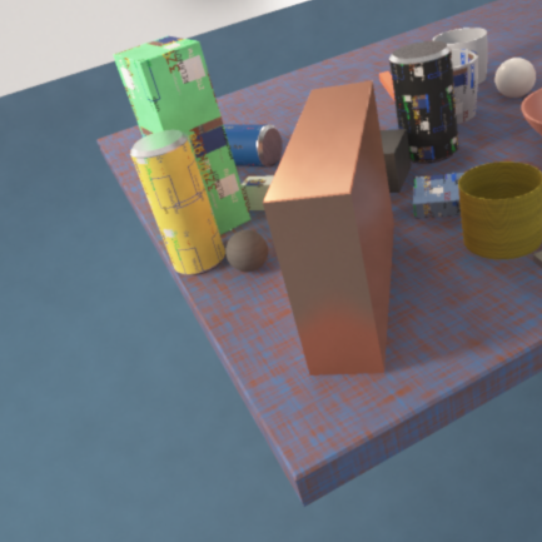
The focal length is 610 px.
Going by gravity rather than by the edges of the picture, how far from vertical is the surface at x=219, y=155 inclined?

0 deg

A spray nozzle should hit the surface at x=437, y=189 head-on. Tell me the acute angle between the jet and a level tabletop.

90 deg

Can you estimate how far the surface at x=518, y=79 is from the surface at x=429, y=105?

190 millimeters

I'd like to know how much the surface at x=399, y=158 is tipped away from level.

90 deg

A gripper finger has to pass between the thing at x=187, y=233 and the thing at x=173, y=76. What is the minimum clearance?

9 millimeters

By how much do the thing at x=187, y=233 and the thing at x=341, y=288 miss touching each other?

112 millimeters

